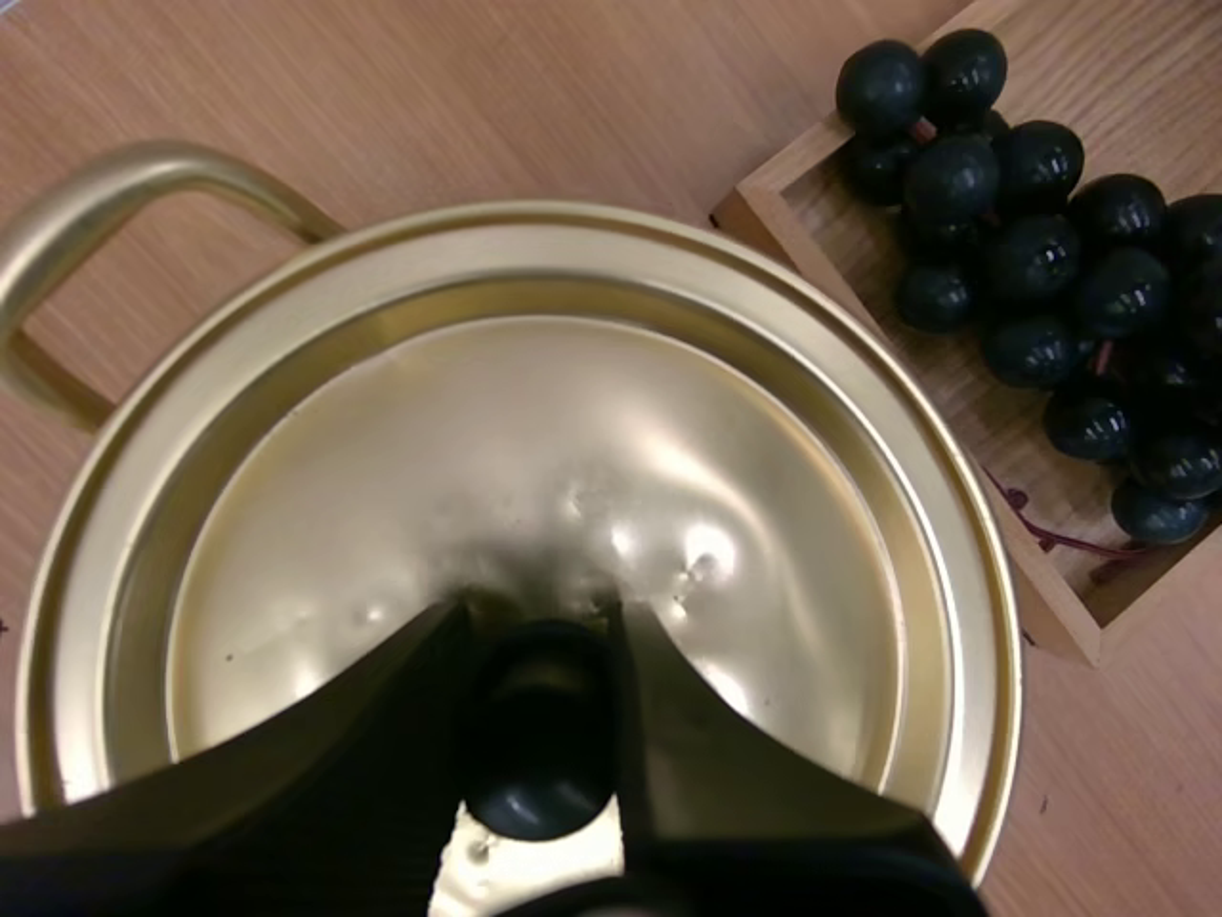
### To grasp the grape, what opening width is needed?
1.9 cm

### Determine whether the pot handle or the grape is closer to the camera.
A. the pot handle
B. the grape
A

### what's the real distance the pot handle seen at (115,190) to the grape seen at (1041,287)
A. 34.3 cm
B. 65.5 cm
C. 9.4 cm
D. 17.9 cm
D

